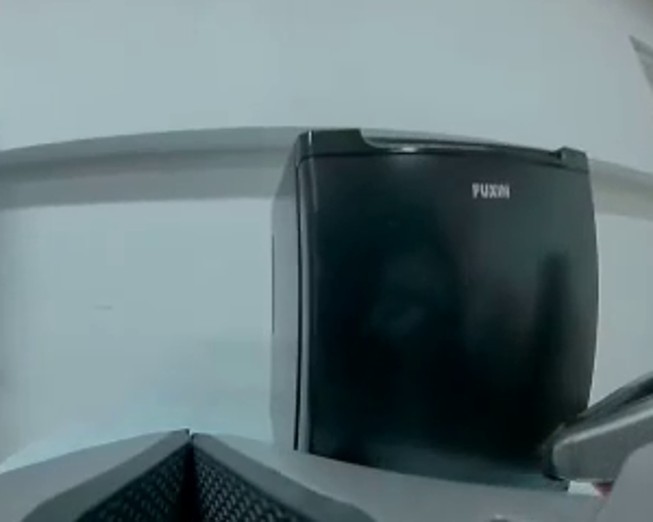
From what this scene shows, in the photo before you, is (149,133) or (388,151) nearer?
(388,151)

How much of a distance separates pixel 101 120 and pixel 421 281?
878 millimetres

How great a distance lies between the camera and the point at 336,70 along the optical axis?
893 millimetres

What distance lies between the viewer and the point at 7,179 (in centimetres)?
72.6

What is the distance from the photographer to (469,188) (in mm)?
361

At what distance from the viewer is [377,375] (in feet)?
1.092

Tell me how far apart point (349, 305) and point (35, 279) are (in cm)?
100.4

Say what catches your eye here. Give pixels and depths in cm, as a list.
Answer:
- short white brand word (493, 188): 36.8 cm

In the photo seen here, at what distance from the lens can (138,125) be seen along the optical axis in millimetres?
735

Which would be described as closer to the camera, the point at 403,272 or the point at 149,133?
the point at 403,272

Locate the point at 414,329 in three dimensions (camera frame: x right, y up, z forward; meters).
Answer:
(0.089, -0.067, 0.342)

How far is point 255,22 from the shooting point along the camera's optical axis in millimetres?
843

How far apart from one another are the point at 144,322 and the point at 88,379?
0.270 m

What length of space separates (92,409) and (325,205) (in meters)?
0.972

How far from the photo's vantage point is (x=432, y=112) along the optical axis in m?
0.961

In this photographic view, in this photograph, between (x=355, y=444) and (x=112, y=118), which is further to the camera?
(x=112, y=118)

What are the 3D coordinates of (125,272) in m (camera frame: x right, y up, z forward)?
(-0.580, -0.036, 0.832)

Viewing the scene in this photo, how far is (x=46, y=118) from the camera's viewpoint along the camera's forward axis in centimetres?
65.9
